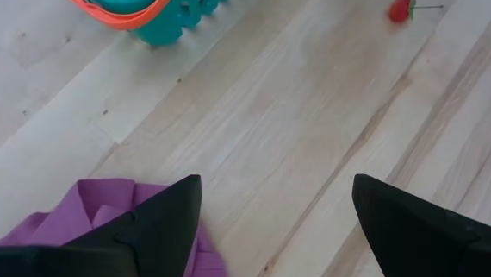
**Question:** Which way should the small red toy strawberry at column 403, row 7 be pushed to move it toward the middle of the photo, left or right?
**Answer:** left

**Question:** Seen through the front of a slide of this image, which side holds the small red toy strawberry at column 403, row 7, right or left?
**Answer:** right

